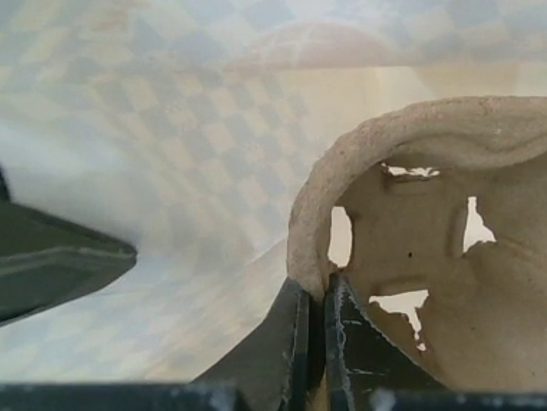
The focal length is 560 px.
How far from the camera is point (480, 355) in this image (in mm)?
177

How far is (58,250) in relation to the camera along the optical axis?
11.6 cm

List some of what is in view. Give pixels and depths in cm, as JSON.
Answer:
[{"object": "moulded brown pulp cup carrier", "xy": [536, 259], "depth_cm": 17.5}]

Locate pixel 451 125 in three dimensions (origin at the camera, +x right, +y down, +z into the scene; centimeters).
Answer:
(4.2, -1.9, 12.9)

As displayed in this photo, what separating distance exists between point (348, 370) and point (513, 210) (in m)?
0.120

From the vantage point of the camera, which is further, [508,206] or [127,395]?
[508,206]

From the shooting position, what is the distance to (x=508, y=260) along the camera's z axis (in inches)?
7.20

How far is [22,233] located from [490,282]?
14.8 cm

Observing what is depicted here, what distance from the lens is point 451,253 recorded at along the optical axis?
19.1cm

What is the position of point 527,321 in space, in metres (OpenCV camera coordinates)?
(0.084, 0.038, 0.177)

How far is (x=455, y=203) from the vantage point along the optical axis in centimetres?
18.5

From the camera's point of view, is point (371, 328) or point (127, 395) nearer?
point (127, 395)

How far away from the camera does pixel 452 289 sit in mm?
193

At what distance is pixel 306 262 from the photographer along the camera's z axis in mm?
131

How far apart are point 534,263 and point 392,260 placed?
0.046m

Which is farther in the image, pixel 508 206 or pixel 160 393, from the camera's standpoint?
pixel 508 206

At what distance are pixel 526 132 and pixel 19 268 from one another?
0.118 meters

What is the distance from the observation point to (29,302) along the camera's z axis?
129 mm
